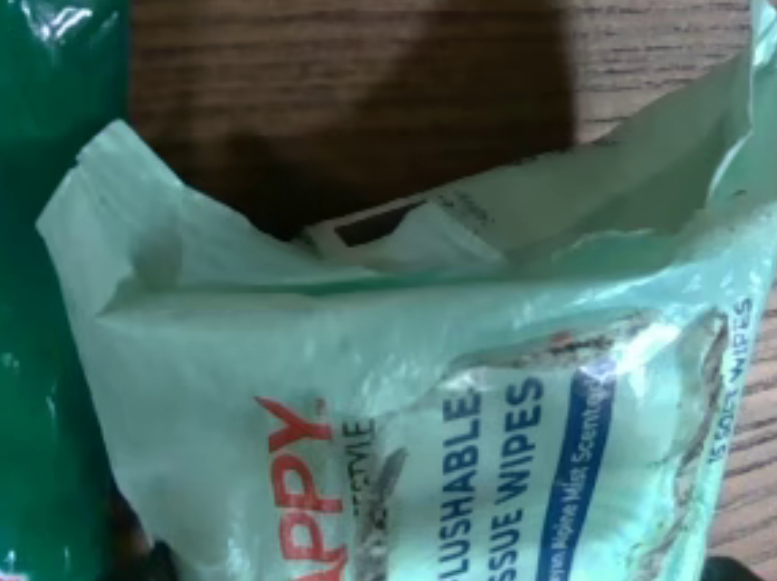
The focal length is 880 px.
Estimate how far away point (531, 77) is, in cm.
10.6
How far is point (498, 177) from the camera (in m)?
0.095
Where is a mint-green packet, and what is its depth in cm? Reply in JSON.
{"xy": [417, 397], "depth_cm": 7.9}
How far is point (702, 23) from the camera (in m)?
0.111
